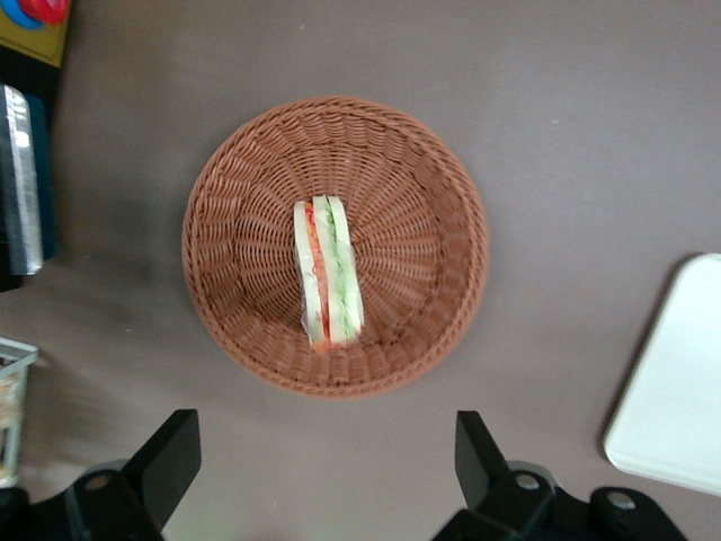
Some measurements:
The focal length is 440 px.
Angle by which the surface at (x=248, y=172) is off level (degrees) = 59 deg
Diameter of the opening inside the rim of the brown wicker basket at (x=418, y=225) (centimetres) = 28cm
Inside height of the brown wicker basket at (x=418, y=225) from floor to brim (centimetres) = 4cm
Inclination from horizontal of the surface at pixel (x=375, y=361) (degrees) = 52 deg
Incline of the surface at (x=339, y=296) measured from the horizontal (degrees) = 37 deg
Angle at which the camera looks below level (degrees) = 78 deg
